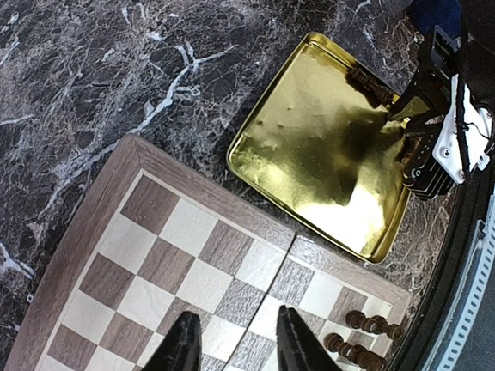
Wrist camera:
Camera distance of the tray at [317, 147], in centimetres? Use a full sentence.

The tray has a depth from the camera of 25.7 cm.

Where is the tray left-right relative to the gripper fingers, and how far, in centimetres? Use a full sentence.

Taken left-right from the claw, the tray is located 7.3 cm to the right.

